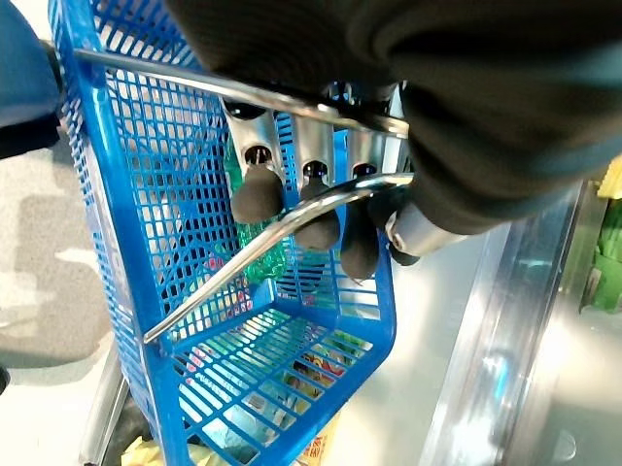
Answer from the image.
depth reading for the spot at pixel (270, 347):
36cm.
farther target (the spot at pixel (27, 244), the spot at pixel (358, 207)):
The spot at pixel (27, 244).
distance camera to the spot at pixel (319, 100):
9cm.
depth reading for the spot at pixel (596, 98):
5cm.
